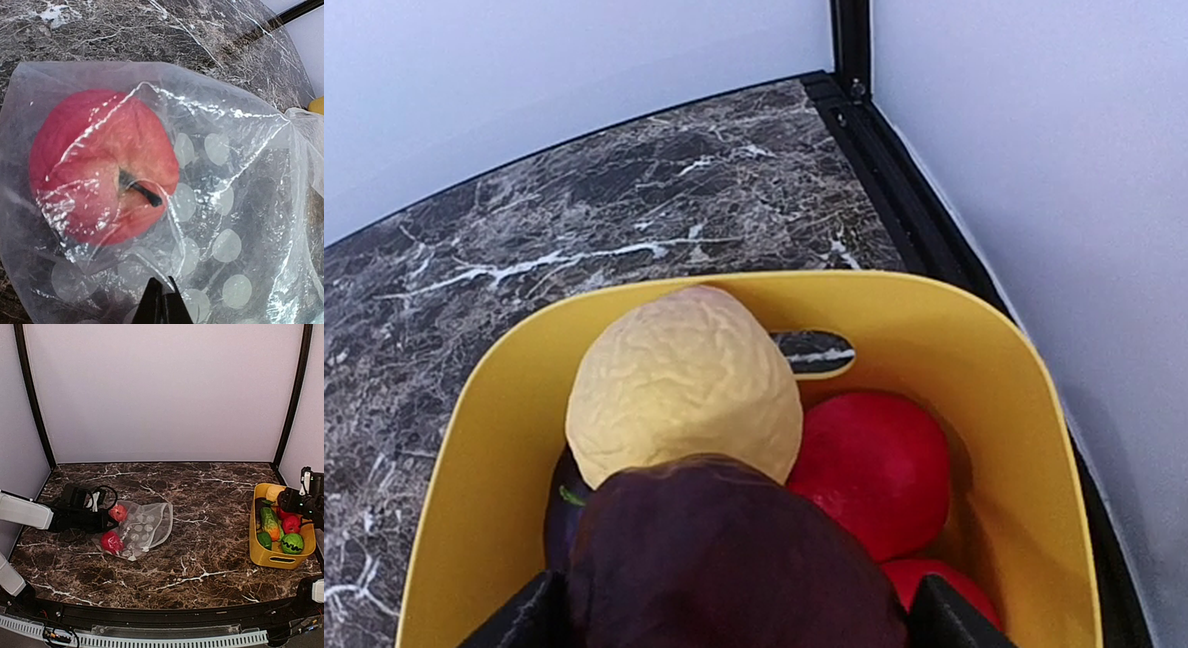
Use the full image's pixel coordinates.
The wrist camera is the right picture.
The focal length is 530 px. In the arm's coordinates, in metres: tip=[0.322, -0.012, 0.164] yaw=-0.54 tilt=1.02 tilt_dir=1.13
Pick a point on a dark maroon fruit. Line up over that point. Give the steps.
Dark maroon fruit: at (737, 584)
Going straight down, the gripper lands at: (740, 604)
Error right in the image ≈ 0.003 m
Error up in the image ≈ 0.001 m
Image right, in the arm's axes = (cos(yaw), sin(yaw)) = (cos(-0.54), sin(-0.54)) = (0.858, -0.514)
Image up, in the arm's axes = (-sin(yaw), cos(yaw)) = (0.514, 0.858)
Move = error right × image right + error up × image up = 0.003 × (0.858, -0.514) + 0.001 × (0.514, 0.858) = (0.003, -0.001) m
New position = tip + move = (0.322, -0.012) + (0.003, -0.001) = (0.325, -0.013) m
Distance to move = √(0.003² + (-0.001)²) = 0.003 m
Lined up before the move (within 0.02 m)? 0.003 < 0.02, so yes
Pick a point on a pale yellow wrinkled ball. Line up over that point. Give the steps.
Pale yellow wrinkled ball: at (683, 383)
Going straight down, the gripper lands at: (740, 604)
Error right in the image ≈ -0.019 m
Error up in the image ≈ 0.060 m
Image right, in the arm's axes = (cos(yaw), sin(yaw)) = (cos(-0.54), sin(-0.54)) = (0.858, -0.514)
Image up, in the arm's axes = (-sin(yaw), cos(yaw)) = (0.514, 0.858)
Move = error right × image right + error up × image up = -0.019 × (0.858, -0.514) + 0.060 × (0.514, 0.858) = (0.015, 0.061) m
New position = tip + move = (0.322, -0.012) + (0.015, 0.061) = (0.337, 0.049) m
Distance to move = √(0.015² + 0.061²) = 0.063 m
Lined up before the move (within 0.02 m)? 0.063 ≥ 0.02, so no
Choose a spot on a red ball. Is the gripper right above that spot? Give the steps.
Red ball: at (871, 465)
Going straight down, the gripper lands at: (740, 604)
Error right in the image ≈ 0.035 m
Error up in the image ≈ 0.052 m
Image right, in the arm's axes = (cos(yaw), sin(yaw)) = (cos(-0.54), sin(-0.54)) = (0.858, -0.514)
Image up, in the arm's axes = (-sin(yaw), cos(yaw)) = (0.514, 0.858)
Move = error right × image right + error up × image up = 0.035 × (0.858, -0.514) + 0.052 × (0.514, 0.858) = (0.057, 0.027) m
New position = tip + move = (0.322, -0.012) + (0.057, 0.027) = (0.379, 0.015) m
Distance to move = √(0.057² + 0.027²) = 0.063 m
Lined up (within 0.02 m)? 0.063 ≥ 0.02, so no
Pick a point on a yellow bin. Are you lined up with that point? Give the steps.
Yellow bin: at (476, 476)
Going straight down, the gripper lands at: (740, 604)
Error right in the image ≈ -0.110 m
Error up in the image ≈ 0.045 m
Image right, in the arm's axes = (cos(yaw), sin(yaw)) = (cos(-0.54), sin(-0.54)) = (0.858, -0.514)
Image up, in the arm's axes = (-sin(yaw), cos(yaw)) = (0.514, 0.858)
Move = error right × image right + error up × image up = -0.110 × (0.858, -0.514) + 0.045 × (0.514, 0.858) = (-0.071, 0.095) m
New position = tip + move = (0.322, -0.012) + (-0.071, 0.095) = (0.251, 0.083) m
Distance to move = √((-0.071)² + 0.095²) = 0.119 m
Lined up (within 0.02 m)? 0.119 ≥ 0.02, so no
